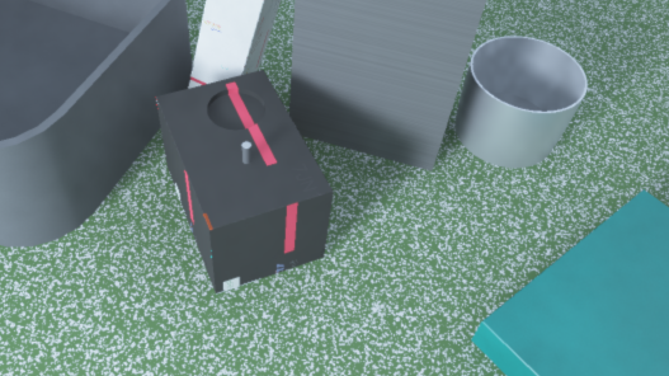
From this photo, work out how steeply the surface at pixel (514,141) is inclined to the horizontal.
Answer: around 87°
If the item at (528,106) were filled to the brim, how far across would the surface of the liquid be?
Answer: around 7 cm
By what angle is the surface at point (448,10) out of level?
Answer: around 90°
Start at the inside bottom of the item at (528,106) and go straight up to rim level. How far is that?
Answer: around 5 cm
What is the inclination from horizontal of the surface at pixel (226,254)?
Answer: around 90°
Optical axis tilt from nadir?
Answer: around 38°
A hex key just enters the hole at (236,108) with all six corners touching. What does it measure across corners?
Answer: around 3 cm
